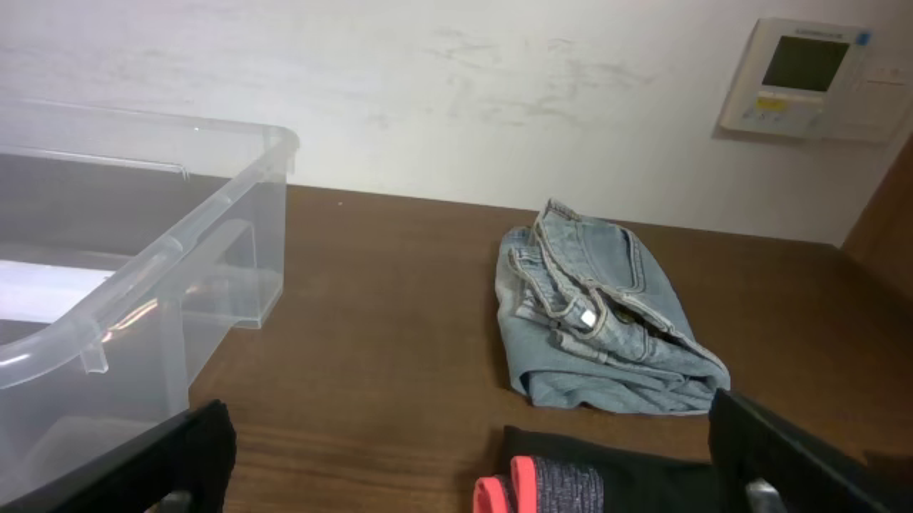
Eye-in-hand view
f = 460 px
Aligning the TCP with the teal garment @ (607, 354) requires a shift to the right.
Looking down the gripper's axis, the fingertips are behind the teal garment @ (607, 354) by 21.8 centimeters.
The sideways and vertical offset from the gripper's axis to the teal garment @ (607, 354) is 11.6 centimeters right and 14.4 centimeters down.
